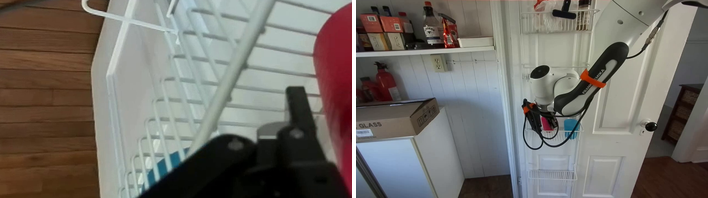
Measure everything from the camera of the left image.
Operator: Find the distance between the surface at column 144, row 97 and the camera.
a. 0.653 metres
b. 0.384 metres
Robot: a
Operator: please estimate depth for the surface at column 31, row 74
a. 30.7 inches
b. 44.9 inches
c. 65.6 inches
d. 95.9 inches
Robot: b
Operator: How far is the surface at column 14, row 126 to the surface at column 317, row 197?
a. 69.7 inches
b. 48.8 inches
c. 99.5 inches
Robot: b
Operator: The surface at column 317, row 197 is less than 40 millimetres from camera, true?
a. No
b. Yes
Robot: a
